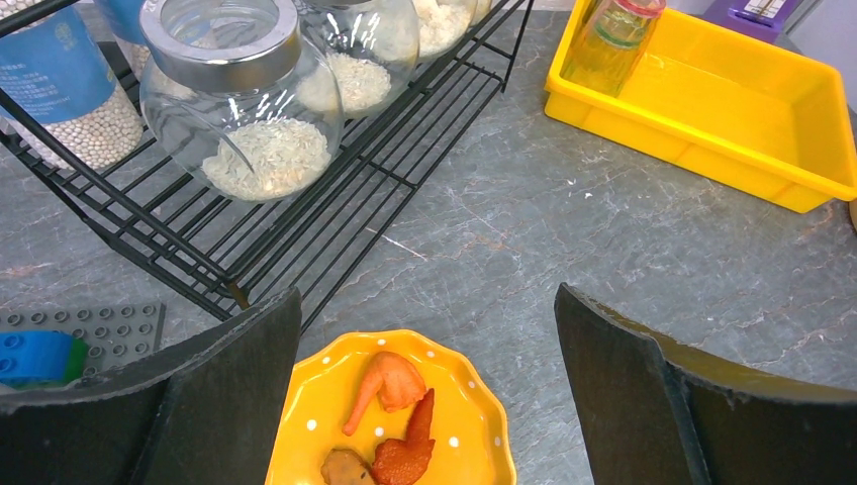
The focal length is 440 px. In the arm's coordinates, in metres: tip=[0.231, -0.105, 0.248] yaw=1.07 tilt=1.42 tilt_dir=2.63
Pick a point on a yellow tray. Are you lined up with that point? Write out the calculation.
Yellow tray: at (471, 457)
Spot straight below the gripper: (394, 416)
Error right in the image ≈ 0.062 m
Error up in the image ≈ -0.029 m
Image right, in the arm's axes = (cos(yaw), sin(yaw)) = (cos(1.07), sin(1.07)) = (0.480, 0.877)
Image up, in the arm's axes = (-sin(yaw), cos(yaw)) = (-0.877, 0.480)
Move = error right · image right + error up · image up = 0.062 · (0.480, 0.877) + (-0.029) · (-0.877, 0.480) = (0.055, 0.040) m
Goal = tip + move = (0.231, -0.105) + (0.055, 0.040) = (0.286, -0.065) m
Distance to move = √(0.055² + 0.040²) = 0.068 m
Lined up (within 0.02 m)? 0.068 ≥ 0.02, so no
